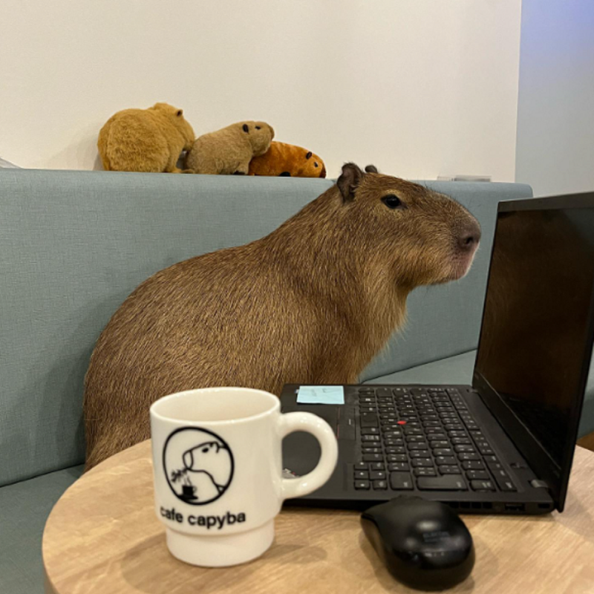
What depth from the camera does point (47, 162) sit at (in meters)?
1.28

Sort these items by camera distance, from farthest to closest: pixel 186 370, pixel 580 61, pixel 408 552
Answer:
pixel 580 61, pixel 186 370, pixel 408 552

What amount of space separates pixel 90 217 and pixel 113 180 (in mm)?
92

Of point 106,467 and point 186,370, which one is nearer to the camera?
point 106,467

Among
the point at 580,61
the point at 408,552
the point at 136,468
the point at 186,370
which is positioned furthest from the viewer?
the point at 580,61

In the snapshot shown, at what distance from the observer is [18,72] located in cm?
120

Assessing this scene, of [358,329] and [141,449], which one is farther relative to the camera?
[358,329]

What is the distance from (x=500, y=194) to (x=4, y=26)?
154cm

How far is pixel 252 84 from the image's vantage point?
5.41 ft

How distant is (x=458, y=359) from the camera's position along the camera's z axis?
1726 mm

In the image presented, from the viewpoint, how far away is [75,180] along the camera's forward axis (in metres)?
1.05

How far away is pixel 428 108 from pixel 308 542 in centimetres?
208

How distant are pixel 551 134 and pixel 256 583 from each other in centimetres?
291

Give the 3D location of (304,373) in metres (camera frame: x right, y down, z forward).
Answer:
(0.01, 0.12, 0.91)

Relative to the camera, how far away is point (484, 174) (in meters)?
2.59

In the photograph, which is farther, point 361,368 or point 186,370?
point 361,368

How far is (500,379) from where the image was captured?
27.4 inches

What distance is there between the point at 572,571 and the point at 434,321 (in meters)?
1.31

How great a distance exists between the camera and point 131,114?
1266 millimetres

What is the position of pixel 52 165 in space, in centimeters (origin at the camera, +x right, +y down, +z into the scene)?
(-56, -30, 129)

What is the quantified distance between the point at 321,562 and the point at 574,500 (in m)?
0.27

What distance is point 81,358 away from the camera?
1.06m

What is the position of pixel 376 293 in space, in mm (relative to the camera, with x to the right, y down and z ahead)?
(131, -5, 919)
